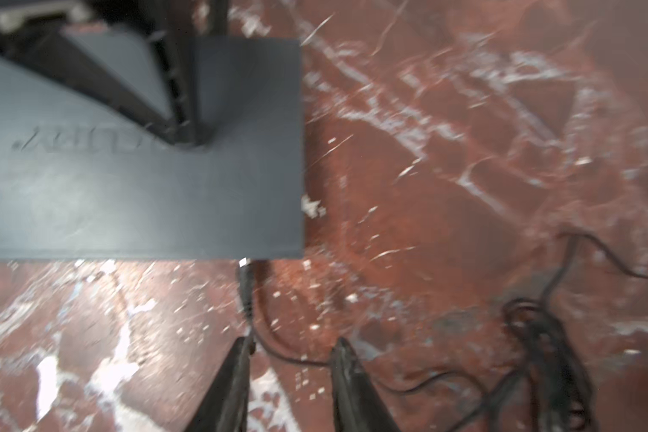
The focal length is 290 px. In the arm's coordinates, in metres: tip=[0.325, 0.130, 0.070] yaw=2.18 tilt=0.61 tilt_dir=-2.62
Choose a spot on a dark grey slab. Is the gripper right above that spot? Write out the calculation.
Dark grey slab: pixel (110, 202)
Where the gripper would land: (277, 303)
Error right in the image ≈ -0.076 m
Error up in the image ≈ 0.049 m
Image right, in the arm's axes = (cos(yaw), sin(yaw)) = (cos(2.18), sin(2.18)) = (-0.572, 0.820)
Image up, in the arm's axes = (-sin(yaw), cos(yaw)) = (-0.820, -0.572)
Move = error right × image right + error up × image up = -0.076 × (-0.572, 0.820) + 0.049 × (-0.820, -0.572) = (0.003, -0.090) m
New position = tip + move = (0.325, 0.130) + (0.003, -0.090) = (0.328, 0.040) m
Length of the move = √(0.003² + (-0.090)²) = 0.090 m
Lined up (within 0.02 m)? 0.090 ≥ 0.02, so no
